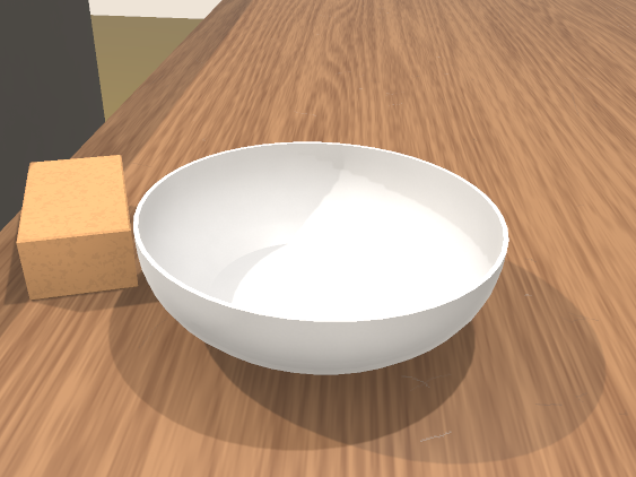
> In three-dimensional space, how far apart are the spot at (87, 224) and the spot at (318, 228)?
~11 centimeters
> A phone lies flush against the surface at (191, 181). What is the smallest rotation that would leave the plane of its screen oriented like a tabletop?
~85 deg
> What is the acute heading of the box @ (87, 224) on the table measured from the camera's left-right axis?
~73 deg
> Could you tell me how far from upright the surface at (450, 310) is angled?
~2 deg
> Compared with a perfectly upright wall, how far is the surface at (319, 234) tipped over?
~55 deg
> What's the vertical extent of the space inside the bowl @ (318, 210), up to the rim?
~4 centimeters
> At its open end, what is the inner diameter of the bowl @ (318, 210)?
~14 centimeters
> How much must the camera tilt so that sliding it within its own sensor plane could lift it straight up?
~30 deg
